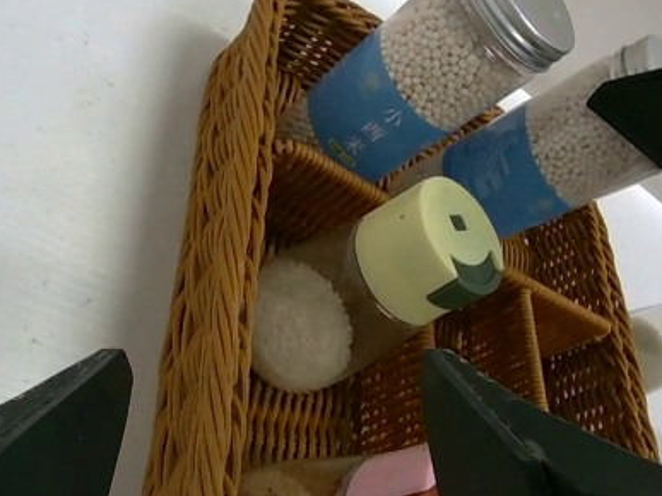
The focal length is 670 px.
The z-distance from the camera to the spot at <14, 86> is 0.283 m.
The distance between the lens and the spot at <575, 329> is 0.415 m.
In the real scene, the spot at <221, 154> and the spot at <14, 86> are separated by 0.093 m, point to point.
By my estimate, the spot at <514, 82> is 0.286 m from the camera.
In this image, the depth of the spot at <620, 483> is roughly 0.073 m.
